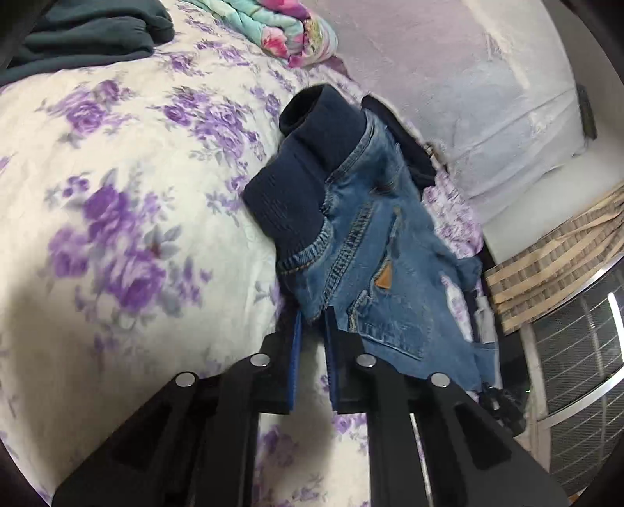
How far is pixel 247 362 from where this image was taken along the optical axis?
0.07m

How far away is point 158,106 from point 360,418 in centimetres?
21.5

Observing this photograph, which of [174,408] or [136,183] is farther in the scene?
[136,183]

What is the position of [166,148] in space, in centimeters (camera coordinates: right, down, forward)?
(-6.6, -5.0, 8.8)

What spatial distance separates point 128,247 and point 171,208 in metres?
0.03

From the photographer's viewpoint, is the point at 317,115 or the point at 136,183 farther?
the point at 317,115

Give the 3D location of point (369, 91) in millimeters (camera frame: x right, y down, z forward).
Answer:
(199, -554, 649)

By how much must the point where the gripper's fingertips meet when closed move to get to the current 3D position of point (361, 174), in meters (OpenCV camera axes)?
(0.034, -0.088, 0.016)

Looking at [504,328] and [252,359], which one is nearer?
[252,359]

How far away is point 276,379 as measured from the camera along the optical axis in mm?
67

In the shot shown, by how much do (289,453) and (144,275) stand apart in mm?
94

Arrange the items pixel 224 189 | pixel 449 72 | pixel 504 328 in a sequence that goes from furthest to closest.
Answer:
pixel 504 328 > pixel 449 72 > pixel 224 189

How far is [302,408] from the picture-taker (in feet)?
0.32

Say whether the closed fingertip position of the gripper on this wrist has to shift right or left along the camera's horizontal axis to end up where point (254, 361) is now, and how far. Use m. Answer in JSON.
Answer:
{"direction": "left", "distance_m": 0.018}

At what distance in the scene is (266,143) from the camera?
5.89 inches

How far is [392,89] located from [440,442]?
87.6 centimetres

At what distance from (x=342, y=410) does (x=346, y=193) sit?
120 mm

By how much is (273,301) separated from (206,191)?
5.9cm

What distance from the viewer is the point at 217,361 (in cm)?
7.6

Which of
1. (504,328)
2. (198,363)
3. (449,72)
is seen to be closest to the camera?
(198,363)

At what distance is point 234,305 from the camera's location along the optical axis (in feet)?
0.30

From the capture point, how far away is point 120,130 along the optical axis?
7.2 centimetres

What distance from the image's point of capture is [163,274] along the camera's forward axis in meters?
0.07

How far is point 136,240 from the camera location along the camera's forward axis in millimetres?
67

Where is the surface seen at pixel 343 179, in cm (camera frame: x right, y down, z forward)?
(2.0, -4.6, 13.9)

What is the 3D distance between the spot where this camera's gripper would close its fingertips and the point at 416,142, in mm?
606

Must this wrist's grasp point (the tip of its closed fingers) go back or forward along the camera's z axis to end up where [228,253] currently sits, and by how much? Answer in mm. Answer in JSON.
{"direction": "back", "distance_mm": 34}
